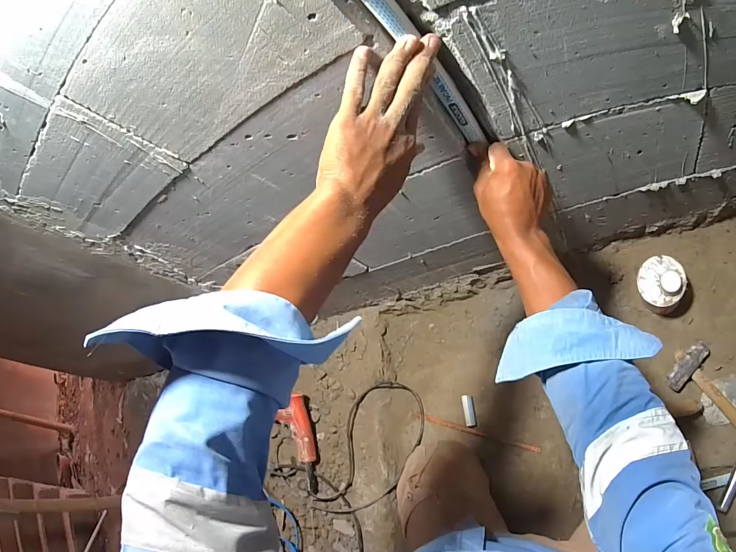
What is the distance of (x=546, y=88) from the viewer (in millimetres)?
349

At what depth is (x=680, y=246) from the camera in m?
0.61

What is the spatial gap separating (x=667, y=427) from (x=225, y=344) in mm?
351

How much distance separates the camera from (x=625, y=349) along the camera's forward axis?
11.65 inches

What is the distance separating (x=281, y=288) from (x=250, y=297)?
0.04m

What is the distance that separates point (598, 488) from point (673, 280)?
18.96 inches

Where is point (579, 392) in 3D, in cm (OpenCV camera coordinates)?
(19.3, 10.4, 30.9)

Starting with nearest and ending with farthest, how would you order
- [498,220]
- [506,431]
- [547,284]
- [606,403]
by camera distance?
[606,403]
[547,284]
[498,220]
[506,431]

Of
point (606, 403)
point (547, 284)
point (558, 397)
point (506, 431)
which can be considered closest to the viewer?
point (606, 403)

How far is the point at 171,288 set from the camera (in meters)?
0.72

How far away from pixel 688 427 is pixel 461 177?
0.64m

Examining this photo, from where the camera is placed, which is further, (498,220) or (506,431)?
(506,431)

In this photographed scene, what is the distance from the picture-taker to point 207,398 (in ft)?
0.68

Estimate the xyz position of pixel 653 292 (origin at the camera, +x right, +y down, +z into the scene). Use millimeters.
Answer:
(514, 17, 571)

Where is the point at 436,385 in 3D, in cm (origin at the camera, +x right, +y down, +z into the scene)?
(15.6, 25.3, 87.1)

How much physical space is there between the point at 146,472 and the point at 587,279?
33.02 inches

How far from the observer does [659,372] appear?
58.8 cm

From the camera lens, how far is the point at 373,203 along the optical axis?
351mm

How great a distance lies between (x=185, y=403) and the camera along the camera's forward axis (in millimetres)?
204

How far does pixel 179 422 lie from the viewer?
0.645 feet

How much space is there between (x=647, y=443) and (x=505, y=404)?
0.56m

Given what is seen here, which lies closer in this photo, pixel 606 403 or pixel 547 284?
pixel 606 403

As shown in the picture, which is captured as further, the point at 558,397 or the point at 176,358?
the point at 558,397
